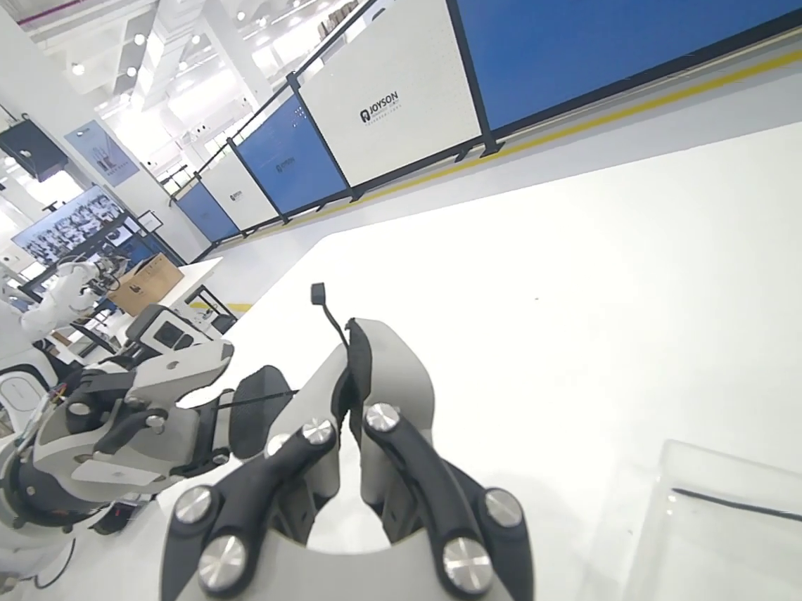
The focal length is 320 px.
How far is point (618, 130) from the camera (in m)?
1.49
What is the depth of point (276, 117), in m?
2.69
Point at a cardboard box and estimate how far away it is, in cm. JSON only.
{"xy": [143, 285], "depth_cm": 151.9}
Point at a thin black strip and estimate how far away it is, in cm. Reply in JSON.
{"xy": [681, 491], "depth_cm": 15.4}
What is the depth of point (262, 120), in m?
2.85
